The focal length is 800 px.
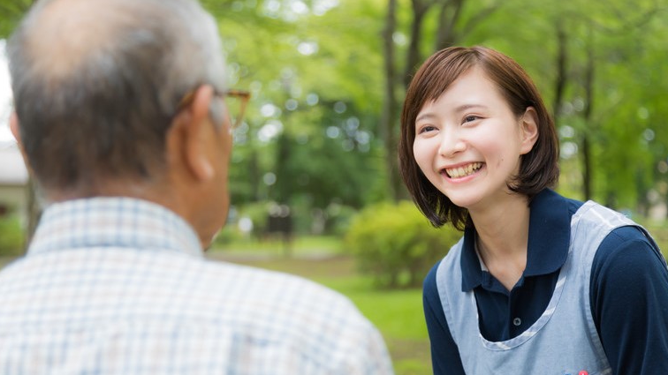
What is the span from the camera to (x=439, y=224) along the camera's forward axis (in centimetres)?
257

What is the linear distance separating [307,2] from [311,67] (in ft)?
15.9

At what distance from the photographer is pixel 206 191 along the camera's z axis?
1178 mm

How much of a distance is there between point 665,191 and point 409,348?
1319 inches

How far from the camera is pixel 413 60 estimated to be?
44.1ft

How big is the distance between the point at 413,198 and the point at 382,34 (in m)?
11.9

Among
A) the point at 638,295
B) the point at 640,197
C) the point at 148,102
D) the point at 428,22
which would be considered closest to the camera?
the point at 148,102

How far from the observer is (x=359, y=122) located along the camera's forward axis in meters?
41.0

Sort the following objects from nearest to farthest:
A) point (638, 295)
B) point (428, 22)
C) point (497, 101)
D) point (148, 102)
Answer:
point (148, 102), point (638, 295), point (497, 101), point (428, 22)

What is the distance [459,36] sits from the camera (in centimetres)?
1524

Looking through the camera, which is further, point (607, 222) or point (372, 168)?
point (372, 168)

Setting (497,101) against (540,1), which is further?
(540,1)

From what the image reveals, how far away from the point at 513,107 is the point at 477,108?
0.40 ft

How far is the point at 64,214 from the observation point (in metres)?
1.10

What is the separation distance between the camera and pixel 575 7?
12.4 meters

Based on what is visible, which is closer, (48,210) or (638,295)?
(48,210)

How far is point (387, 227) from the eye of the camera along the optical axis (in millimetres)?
11190

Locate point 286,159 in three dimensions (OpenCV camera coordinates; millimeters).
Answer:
(-2218, -1327, 37590)

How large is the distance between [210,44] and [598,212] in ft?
4.29

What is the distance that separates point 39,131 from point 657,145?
2071 centimetres

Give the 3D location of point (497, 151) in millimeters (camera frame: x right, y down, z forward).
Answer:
(446, -99, 2179)

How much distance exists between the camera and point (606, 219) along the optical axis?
202cm

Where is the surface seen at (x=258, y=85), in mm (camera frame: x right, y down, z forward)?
(-2145, -2911, 22738)
